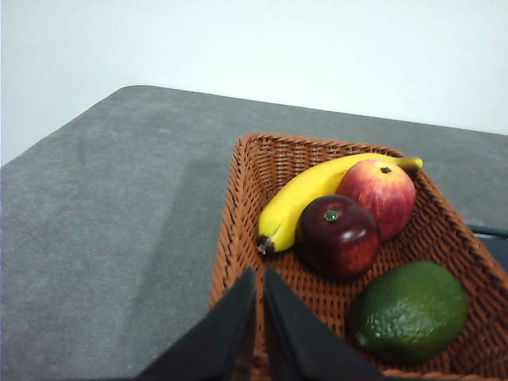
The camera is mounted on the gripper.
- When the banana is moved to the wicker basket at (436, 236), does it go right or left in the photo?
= right
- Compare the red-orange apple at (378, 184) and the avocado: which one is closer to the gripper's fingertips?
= avocado
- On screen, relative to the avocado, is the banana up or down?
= up
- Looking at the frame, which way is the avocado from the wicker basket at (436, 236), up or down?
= down
